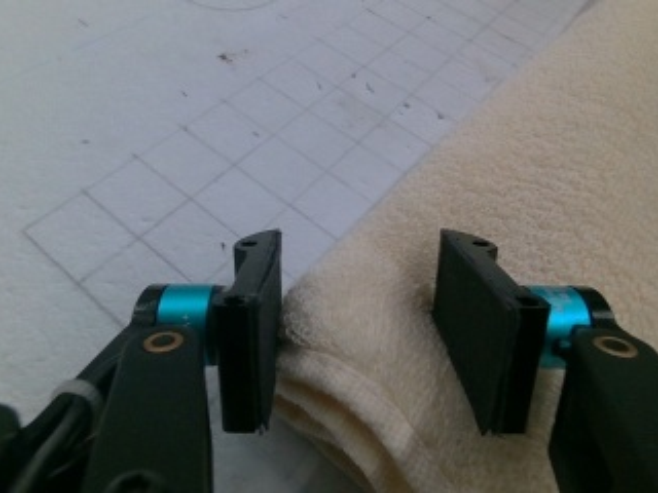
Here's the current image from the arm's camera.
Query: Using depth, how far is the surface at (126, 222) from the surface at (473, 378)?
Result: 10.1 cm.
Query: Length of the straight line joining the surface at (249, 411) and the surface at (295, 187)?
Result: 8.5 cm.
Query: How far does the surface at (473, 378) lie from the point of view of this shot?
Result: 8.4 cm.
Query: The surface at (284, 196) is how far from the camera?
Result: 14.3 cm.
Query: I need the depth offset of the surface at (295, 187) relative to the surface at (315, 469), please.
Result: 5.6 cm.
Query: Taking the surface at (249, 411) as the closer one, how much farther is the surface at (126, 222)?
Result: 5.2 cm.
Query: Find the depth of the surface at (356, 422).
Result: 8.6 cm.
